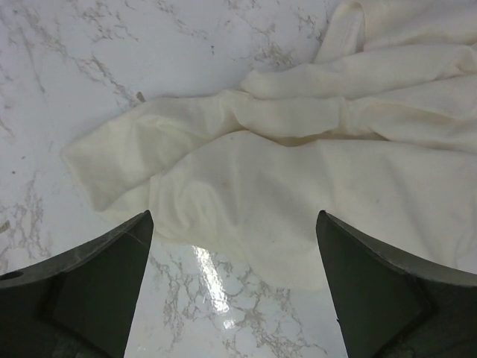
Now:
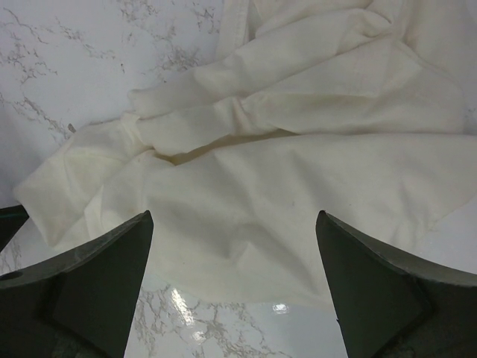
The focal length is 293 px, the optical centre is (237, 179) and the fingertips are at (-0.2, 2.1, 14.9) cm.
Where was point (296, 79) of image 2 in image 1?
[401, 93]
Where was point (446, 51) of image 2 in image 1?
out of view
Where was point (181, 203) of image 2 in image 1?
[282, 184]
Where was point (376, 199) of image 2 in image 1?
[448, 207]
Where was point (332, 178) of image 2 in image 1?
[414, 184]
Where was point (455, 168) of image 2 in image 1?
out of view
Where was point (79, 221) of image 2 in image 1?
[133, 191]
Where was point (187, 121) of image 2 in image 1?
[305, 109]
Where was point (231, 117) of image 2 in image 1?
[338, 114]
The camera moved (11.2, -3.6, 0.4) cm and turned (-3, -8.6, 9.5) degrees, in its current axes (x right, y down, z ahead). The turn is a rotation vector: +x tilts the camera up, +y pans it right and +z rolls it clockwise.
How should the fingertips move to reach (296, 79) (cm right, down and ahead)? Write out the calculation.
In image 1: (401, 93)
Lens distortion: small
Corrected for the turn = (401, 93) rotated by (3, 8.6, -9.5) degrees = (448, 33)
Shift in x = 448 - 296 = 152 px
Pixels from centre = 448 - 237 = 211 px
Depth = (focal length * move right - pixels from centre * move ahead) / shift = (293 * 11.2 - 211 * 0.4) / 152 = (3281.6 - 84.4) / 152 = 3197.2 / 152 = 21.0 cm
Right of the camera = (x - centre x) * depth / focal length = (296 - 237) * 21.0 / 293 = 4.2 cm
Down from the camera = (y - centre y) * depth / focal length = (79 - 179) * 21.0 / 293 = -7.2 cm
From the fingertips = (right, down, depth) - fingertips = (4.2, -7.2, 21.0) - (-0.2, 2.1, 14.9) = (4.4, -9.3, 6.1) cm
Is that point where the fingertips would close? no
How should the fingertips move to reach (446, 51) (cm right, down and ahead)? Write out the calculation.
In image 1: out of view, so can't triangulate
Depth by eye ≈ 20.3 cm
Right of the camera ≈ 14.7 cm
Down from the camera ≈ -9.0 cm
From the fingertips = (right, down, depth) - fingertips = (14.7, -9.0, 20.3) - (-0.2, 2.1, 14.9) = (14.9, -11.1, 5.4) cm
Is that point where the fingertips would close? no
